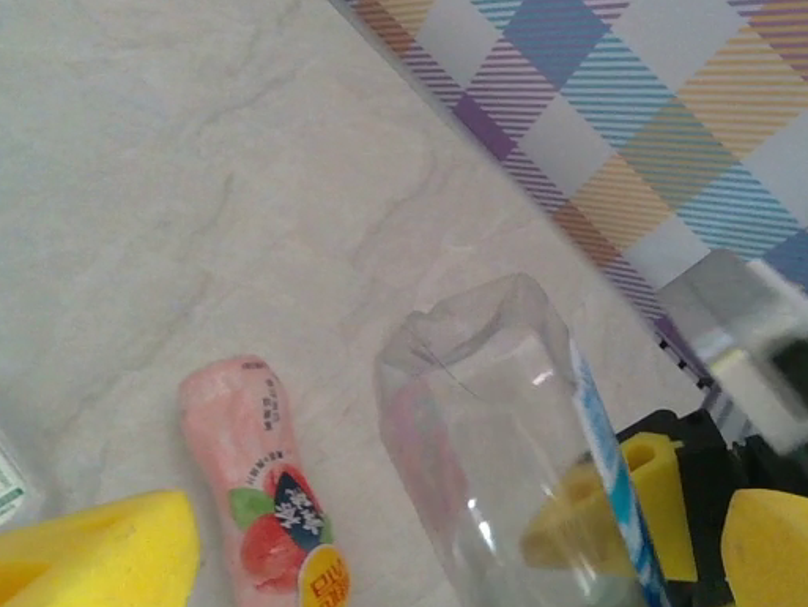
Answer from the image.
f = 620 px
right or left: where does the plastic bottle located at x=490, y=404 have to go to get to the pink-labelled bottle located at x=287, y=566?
Left
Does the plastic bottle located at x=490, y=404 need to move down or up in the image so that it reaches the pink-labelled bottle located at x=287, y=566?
Down
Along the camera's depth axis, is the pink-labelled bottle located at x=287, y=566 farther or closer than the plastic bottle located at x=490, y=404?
Farther
